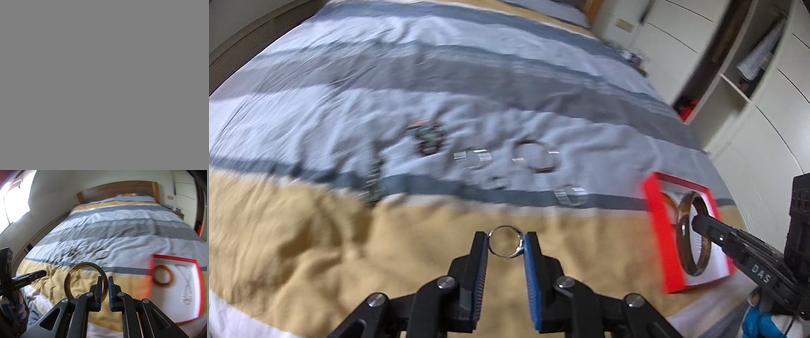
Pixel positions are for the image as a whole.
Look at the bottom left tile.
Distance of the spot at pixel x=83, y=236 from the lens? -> roughly 49.1 cm
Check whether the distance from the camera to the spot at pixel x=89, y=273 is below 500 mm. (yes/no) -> yes
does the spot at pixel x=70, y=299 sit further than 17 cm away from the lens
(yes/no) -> no
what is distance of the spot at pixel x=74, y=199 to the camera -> roughly 155.8 cm
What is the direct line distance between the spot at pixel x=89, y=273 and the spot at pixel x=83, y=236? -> roughly 30.2 cm
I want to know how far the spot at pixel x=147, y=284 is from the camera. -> roughly 20.3 cm
